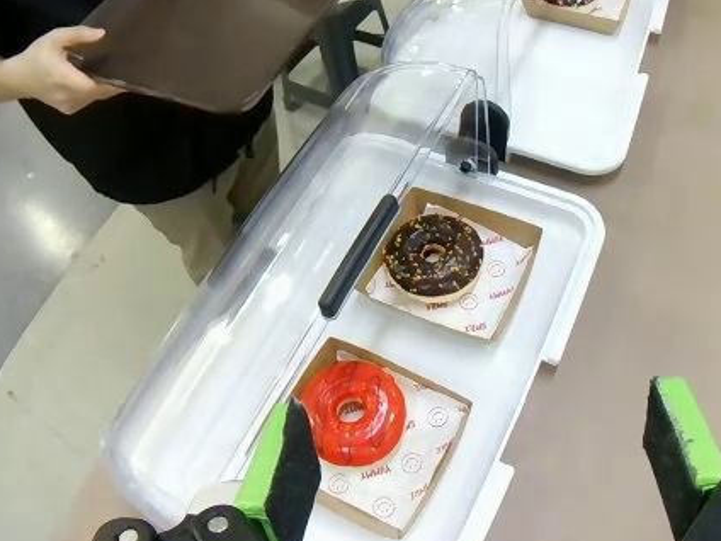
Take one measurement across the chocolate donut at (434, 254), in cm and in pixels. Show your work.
Physical size: about 9.3 cm
Edge pixels: (402, 288), (466, 224)
Apparent size = sqrt((466 - 402)^2 + (288 - 224)^2) = 91 px
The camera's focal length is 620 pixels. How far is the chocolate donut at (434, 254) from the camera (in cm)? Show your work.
Distance = focal length * physical size / apparent size = 620 * 9.3 / 91 = 63.4 cm
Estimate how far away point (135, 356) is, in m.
1.549
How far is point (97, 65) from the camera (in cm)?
50.6
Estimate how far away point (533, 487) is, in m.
0.488
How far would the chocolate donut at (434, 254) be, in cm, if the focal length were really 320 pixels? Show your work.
Distance = focal length * physical size / apparent size = 320 * 9.3 / 91 = 32.7 cm
